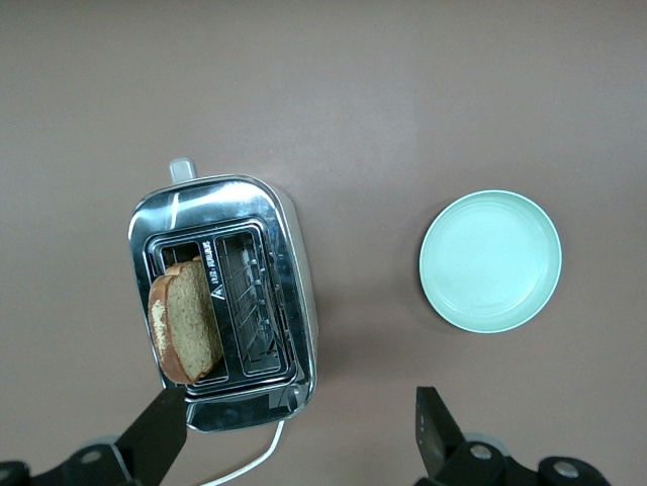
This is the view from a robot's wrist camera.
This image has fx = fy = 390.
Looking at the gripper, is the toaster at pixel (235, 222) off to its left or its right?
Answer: left
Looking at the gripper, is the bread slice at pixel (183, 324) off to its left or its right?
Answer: left
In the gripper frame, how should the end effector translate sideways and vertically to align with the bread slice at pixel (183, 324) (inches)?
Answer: left 4.6 inches, down 0.9 inches
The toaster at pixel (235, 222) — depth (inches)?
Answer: 14.3 inches
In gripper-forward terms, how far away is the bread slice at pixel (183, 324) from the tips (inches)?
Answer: 7.2 inches
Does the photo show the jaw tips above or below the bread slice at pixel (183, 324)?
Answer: below
